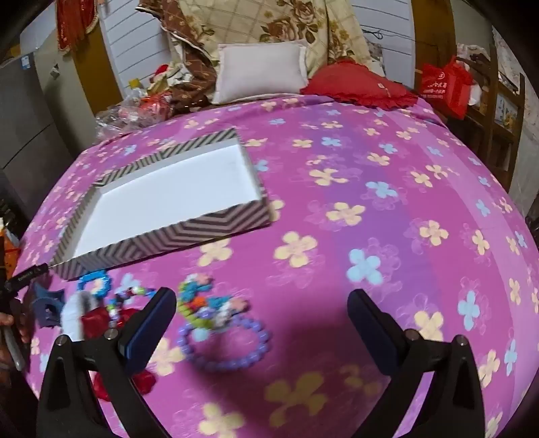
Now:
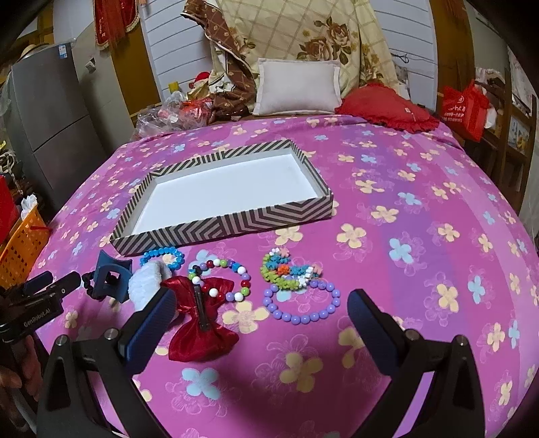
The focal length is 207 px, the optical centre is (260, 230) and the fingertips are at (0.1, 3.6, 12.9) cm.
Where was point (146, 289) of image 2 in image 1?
[70, 325]
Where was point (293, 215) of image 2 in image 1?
[216, 228]
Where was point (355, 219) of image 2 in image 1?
[304, 224]
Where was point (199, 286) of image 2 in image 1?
[114, 321]
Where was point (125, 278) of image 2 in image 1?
[58, 309]
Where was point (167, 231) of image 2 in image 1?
[90, 256]
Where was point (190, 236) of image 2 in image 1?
[113, 259]
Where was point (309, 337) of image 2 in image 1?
[229, 388]
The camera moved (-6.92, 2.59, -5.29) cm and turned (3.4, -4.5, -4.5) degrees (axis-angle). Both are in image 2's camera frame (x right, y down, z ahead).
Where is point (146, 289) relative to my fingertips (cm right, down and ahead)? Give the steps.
Same point in image 1: (70, 325)
Lens distortion: too large to triangulate
Depth ≈ 18.7 cm
Right of the camera ≈ -12.0 cm
Down from the camera ≈ 6.2 cm
From the fingertips = (right, down, depth) − fingertips = (-12.0, 6.2, 18.7) − (0.1, 3.6, 12.9) = (-12.1, 2.6, 5.8) cm
Would closing now pinch that exact spot? no
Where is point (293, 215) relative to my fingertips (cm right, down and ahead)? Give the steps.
Same point in image 1: (216, 228)
Lens distortion: small
Without the rotation = (216, 228) rotated by (-3.4, 4.5, 4.5) degrees = (233, 237)
Disparity in x = 233 − 293 = -60 px
Pixels from centre = 233 − 260 = -27 px
Depth = (focal length × move right − pixels from centre × move ahead) / disparity = (207 × (-6.92) − (-27) × (-5.29)) / (-60) = (-1432.44 − 142.83) / (-60) = -1575.27 / (-60) = 26.3 cm
Right of the camera = (x − centre x) × depth / focal length = (293 − 260) × 26.3 / 207 = 4.2 cm
Down from the camera = (y − centre y) × depth / focal length = (215 − 230) × 26.3 / 207 = -1.9 cm
From the fingertips = (right, down, depth) − fingertips = (4.2, -1.9, 26.3) − (0.1, 3.6, 12.9) = (4.1, -5.5, 13.4) cm
Would closing now pinch that exact spot? no
